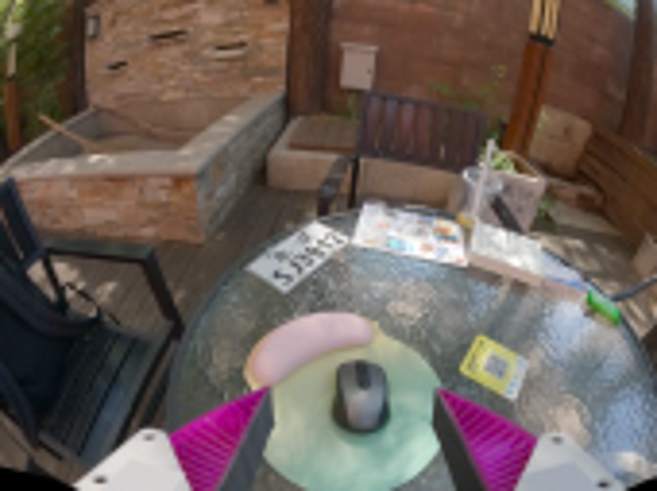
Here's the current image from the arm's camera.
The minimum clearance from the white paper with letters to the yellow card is 26.3 centimeters.
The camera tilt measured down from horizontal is 35 deg.
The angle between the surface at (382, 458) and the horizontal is 1 deg.
